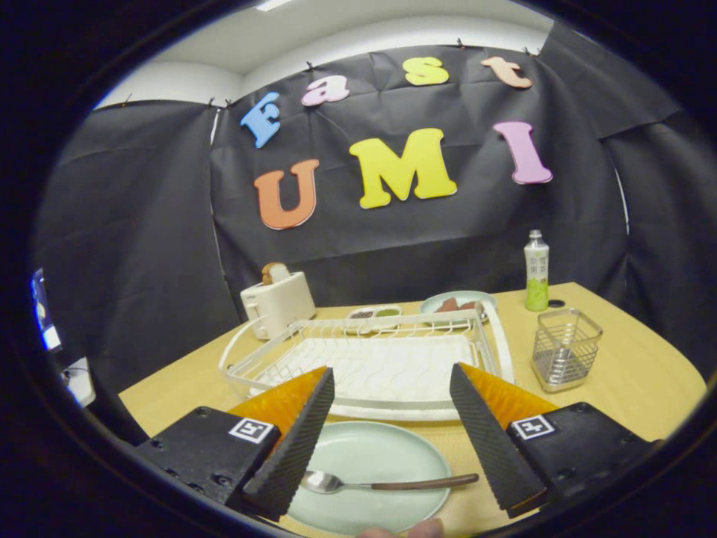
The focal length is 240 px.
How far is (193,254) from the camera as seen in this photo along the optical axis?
0.907 meters

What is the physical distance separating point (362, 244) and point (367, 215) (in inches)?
4.83

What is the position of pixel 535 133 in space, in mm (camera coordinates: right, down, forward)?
(627, -600, 564)

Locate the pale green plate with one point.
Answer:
(355, 456)

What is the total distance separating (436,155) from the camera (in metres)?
0.733

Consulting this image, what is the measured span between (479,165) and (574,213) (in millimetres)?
414

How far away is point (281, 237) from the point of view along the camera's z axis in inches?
38.04

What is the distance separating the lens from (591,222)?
54.7cm

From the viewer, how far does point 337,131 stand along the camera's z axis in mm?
812

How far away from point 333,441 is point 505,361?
8.90 inches

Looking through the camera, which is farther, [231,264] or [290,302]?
[231,264]

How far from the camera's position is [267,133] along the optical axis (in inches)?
34.67

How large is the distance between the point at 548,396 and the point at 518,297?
443 millimetres

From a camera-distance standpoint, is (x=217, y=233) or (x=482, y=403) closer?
(x=482, y=403)

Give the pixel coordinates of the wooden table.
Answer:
(624,381)

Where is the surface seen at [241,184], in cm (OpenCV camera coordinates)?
(-56.1, -45.1, 96.6)

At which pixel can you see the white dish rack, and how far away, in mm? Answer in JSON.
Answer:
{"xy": [370, 359], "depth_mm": 425}

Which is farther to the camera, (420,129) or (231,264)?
(231,264)

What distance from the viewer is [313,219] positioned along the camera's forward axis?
912 millimetres

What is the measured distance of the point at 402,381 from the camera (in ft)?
1.106
